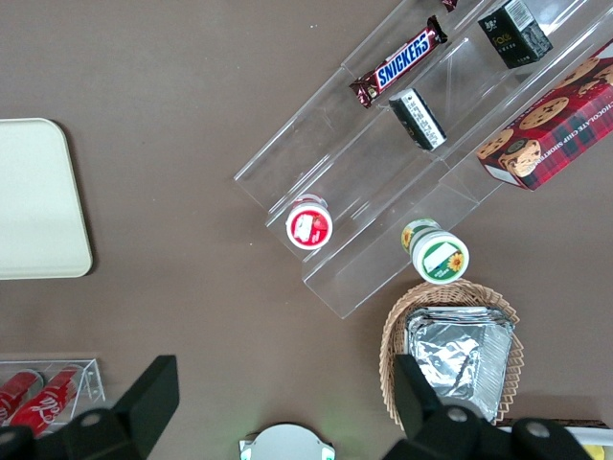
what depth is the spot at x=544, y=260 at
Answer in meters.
0.624 meters
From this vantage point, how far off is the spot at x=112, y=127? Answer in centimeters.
56.7 centimeters
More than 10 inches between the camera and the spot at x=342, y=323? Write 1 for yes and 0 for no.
1
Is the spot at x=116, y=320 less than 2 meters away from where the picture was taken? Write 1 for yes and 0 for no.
1
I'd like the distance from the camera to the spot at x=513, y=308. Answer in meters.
0.643 meters
